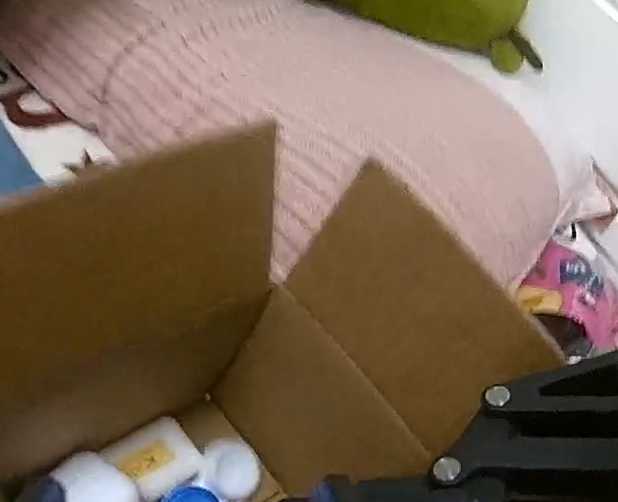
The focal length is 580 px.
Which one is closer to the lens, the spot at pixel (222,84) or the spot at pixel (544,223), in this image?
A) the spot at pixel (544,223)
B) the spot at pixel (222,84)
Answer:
B) the spot at pixel (222,84)
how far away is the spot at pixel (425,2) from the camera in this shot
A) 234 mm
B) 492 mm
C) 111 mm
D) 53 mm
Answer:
B) 492 mm
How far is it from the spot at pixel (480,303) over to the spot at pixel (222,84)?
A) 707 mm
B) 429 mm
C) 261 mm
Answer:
C) 261 mm
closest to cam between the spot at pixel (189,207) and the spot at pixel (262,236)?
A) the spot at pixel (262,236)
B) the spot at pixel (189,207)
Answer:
B) the spot at pixel (189,207)
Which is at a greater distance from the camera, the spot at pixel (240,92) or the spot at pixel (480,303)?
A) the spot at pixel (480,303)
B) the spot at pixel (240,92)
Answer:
B) the spot at pixel (240,92)
